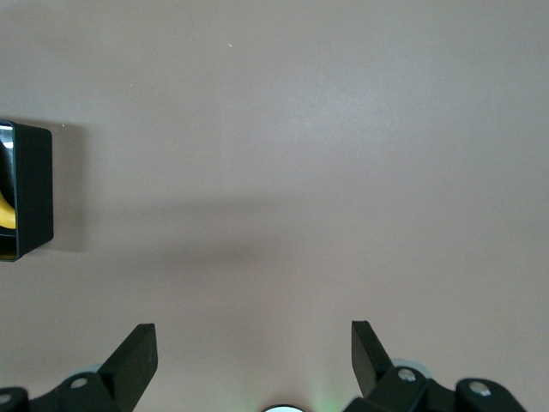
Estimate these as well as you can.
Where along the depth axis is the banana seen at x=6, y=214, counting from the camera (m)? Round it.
around 0.62 meters

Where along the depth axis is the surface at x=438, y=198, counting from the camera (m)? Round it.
around 0.63 meters

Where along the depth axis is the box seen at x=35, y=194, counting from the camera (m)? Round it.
around 0.60 meters

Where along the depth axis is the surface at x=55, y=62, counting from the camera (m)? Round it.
around 0.61 meters

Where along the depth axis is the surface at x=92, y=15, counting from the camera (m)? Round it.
around 0.59 meters

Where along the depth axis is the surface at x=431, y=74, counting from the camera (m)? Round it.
around 0.59 meters

